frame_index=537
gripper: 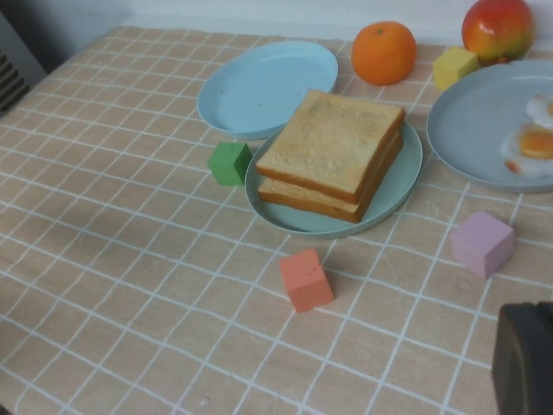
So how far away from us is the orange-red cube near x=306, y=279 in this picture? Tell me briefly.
Depth: 425 mm.

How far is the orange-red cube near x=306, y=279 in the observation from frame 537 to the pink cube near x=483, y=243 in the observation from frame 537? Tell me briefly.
Estimated: 143 mm.

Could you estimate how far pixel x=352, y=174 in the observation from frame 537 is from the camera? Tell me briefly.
It's about 483 mm away.

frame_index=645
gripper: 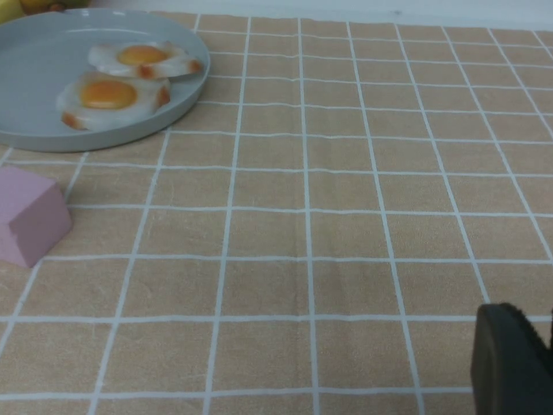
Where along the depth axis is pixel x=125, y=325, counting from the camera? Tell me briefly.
Around 260 mm.

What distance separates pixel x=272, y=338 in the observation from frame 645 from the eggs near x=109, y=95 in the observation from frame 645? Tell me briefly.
They're about 227 mm apart.

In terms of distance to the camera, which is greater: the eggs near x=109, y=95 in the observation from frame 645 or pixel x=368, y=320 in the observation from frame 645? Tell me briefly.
Probably the eggs near x=109, y=95 in the observation from frame 645.

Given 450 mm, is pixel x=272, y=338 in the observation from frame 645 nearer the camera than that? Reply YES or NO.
YES

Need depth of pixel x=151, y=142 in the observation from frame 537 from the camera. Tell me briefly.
Around 692 mm.

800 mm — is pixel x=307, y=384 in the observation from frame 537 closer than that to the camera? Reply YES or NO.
YES

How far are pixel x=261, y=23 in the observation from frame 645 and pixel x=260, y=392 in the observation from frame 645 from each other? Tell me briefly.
376 mm or so.

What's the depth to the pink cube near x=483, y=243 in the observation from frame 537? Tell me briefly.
It's roughly 395 mm from the lens.

